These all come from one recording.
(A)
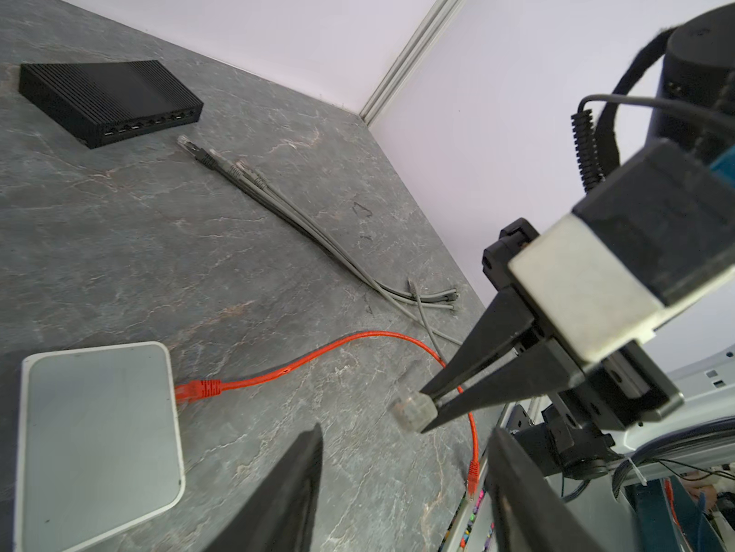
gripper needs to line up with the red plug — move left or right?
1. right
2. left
2.

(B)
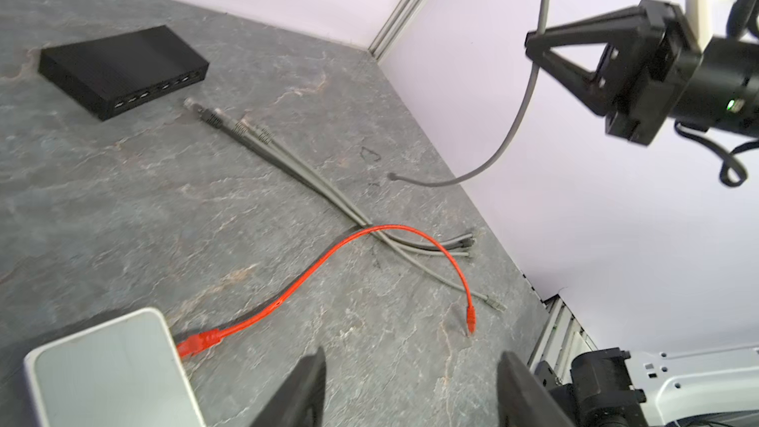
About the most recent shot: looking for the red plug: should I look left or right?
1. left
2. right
1.

